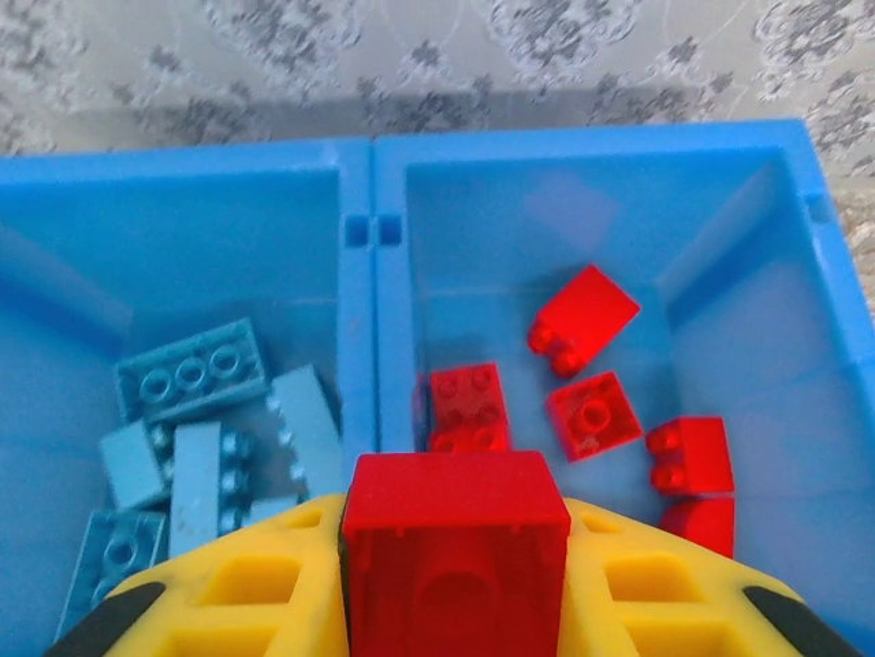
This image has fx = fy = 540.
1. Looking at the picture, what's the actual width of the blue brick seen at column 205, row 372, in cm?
4 cm
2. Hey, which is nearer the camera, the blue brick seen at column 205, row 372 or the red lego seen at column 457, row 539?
the red lego
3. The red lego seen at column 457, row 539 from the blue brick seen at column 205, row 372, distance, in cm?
21 cm
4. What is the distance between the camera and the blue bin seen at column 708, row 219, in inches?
9 in
